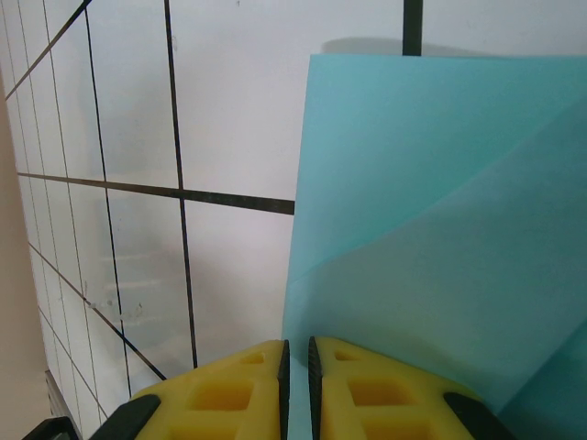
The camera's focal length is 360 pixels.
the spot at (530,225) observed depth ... 5.7 cm
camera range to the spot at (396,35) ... 7.0 cm
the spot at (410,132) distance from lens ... 6.9 cm
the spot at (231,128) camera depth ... 11.4 cm
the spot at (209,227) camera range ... 13.3 cm
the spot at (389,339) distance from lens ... 8.0 cm
